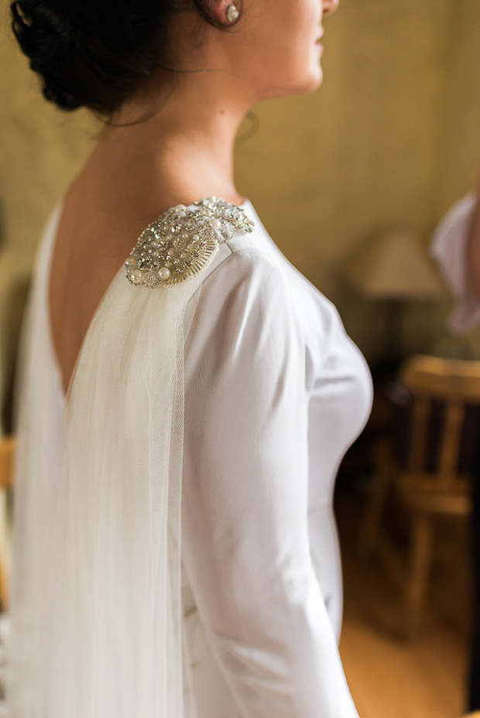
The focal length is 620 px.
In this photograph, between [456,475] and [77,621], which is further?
[456,475]

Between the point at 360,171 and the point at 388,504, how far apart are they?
1.41 metres

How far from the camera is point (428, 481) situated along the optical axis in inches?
78.3

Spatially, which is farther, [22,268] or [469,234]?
[22,268]

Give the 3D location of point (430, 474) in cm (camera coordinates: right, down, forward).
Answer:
(61, 37, 198)

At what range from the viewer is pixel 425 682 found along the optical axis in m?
1.83

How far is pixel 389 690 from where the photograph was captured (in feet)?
5.85

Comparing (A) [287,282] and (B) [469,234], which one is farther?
(B) [469,234]

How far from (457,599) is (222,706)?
5.75 ft

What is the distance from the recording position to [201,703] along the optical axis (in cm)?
67

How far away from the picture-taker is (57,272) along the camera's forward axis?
805mm

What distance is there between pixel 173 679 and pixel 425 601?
1773 millimetres

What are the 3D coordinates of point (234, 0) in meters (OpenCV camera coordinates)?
(0.00, -0.35, 0.60)

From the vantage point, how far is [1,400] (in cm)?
180

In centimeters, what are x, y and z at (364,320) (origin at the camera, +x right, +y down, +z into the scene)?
(52, -16, 260)

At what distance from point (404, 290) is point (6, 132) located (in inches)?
57.0

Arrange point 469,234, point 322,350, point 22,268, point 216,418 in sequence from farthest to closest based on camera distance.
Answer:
1. point 22,268
2. point 469,234
3. point 322,350
4. point 216,418

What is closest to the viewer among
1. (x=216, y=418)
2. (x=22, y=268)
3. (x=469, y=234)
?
(x=216, y=418)

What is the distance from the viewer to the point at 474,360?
2.41 m

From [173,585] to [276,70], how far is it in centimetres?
53

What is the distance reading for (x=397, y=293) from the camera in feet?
7.64

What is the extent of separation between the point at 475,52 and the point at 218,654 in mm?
1488

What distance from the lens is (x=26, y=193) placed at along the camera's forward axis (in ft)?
5.92
